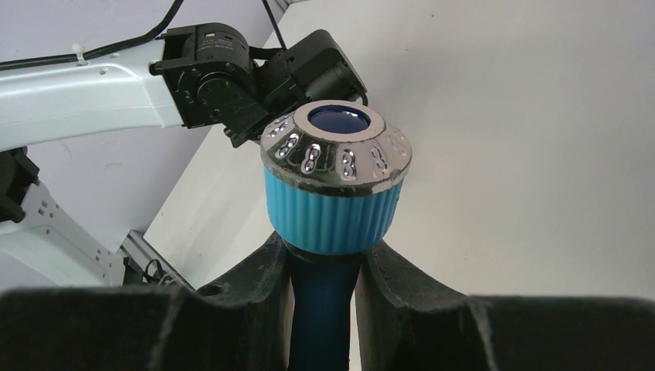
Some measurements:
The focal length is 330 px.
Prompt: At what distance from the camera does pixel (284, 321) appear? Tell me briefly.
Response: That's 9.0 centimetres.

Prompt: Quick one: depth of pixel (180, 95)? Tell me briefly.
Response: Depth: 25.4 centimetres.

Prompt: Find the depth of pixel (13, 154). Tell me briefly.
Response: That's 31.7 centimetres.

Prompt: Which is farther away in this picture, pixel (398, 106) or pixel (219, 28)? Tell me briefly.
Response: Pixel (398, 106), by depth.

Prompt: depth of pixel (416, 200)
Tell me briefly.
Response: 42.4 centimetres, roughly.

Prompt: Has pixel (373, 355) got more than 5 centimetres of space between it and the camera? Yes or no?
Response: Yes.

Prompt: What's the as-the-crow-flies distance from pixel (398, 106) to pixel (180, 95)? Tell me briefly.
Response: ~34.4 centimetres

